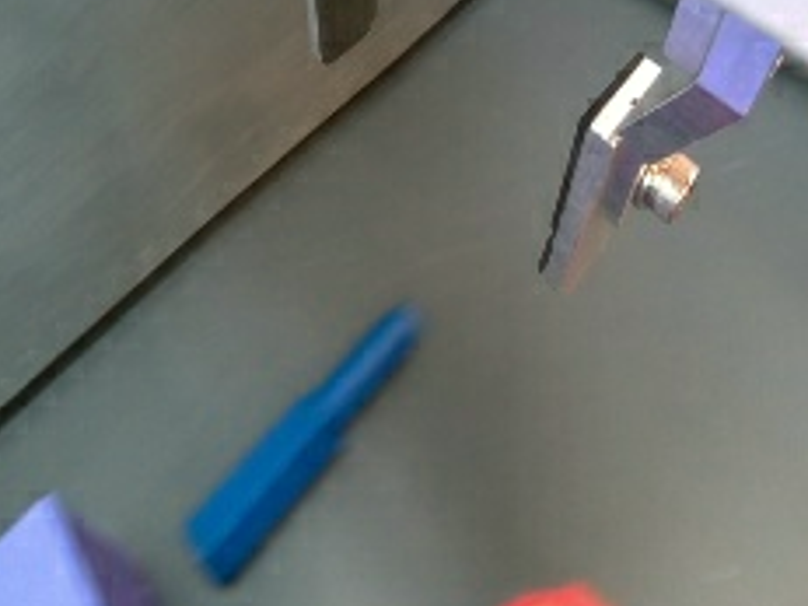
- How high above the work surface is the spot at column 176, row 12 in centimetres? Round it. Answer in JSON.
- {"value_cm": 6}
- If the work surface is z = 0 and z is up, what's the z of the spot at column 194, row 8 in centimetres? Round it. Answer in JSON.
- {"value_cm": 6}
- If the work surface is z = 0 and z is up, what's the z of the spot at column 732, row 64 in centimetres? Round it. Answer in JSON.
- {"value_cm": 14}
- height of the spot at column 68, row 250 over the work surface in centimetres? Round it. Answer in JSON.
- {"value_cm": 3}
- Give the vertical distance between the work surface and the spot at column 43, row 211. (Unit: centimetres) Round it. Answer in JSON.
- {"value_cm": 4}
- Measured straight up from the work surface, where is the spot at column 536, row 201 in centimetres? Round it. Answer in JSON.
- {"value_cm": 0}
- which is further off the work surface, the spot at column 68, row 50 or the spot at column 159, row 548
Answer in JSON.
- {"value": "spot at column 68, row 50"}
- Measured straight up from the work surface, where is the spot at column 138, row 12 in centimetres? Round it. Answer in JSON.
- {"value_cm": 7}
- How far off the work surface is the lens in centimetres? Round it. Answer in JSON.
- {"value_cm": 21}
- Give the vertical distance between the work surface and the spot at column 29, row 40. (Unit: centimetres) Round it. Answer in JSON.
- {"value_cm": 7}
